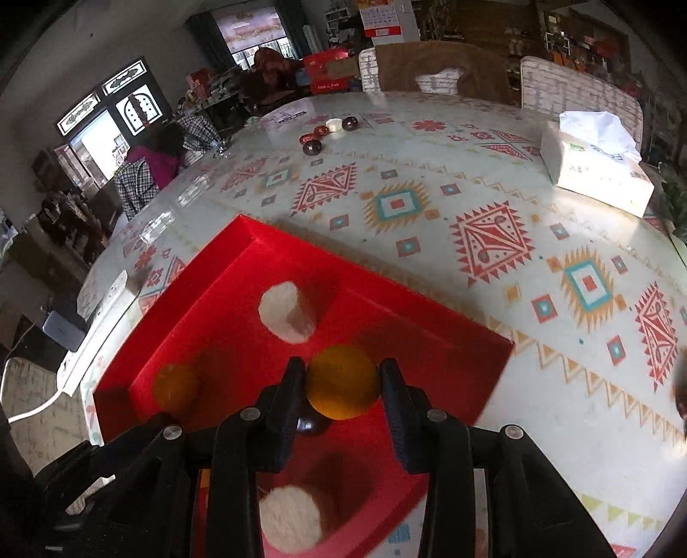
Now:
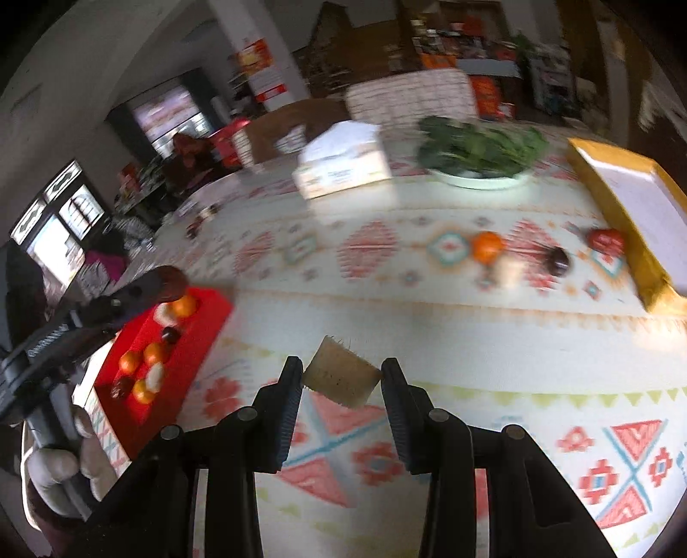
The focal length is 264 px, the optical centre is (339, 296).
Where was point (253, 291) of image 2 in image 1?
[530, 340]
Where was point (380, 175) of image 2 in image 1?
[638, 211]
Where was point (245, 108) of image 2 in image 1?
[347, 39]
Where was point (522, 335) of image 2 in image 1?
out of view
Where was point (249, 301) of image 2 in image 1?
[528, 365]
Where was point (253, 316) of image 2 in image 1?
[542, 406]
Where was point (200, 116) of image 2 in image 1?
[286, 40]
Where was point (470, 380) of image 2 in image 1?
out of view
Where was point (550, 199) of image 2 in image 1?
out of view
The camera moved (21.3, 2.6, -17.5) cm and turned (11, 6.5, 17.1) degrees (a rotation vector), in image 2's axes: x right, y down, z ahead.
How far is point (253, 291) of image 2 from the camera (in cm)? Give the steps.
In image 1: (530, 340)
Lens distortion: too large to triangulate
Depth ≈ 30.8 cm
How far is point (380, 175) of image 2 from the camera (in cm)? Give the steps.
In image 1: (638, 211)
Lens distortion: too large to triangulate
Depth ≈ 36.0 cm
